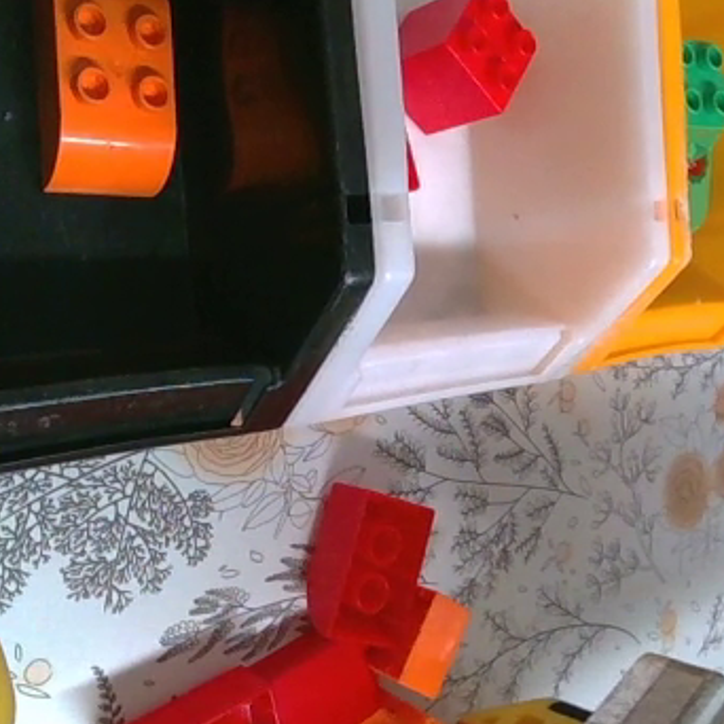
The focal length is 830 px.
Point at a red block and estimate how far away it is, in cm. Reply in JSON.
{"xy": [468, 53], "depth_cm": 26.4}
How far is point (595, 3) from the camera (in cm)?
26.7
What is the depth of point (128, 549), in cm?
24.1
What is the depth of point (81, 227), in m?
0.229
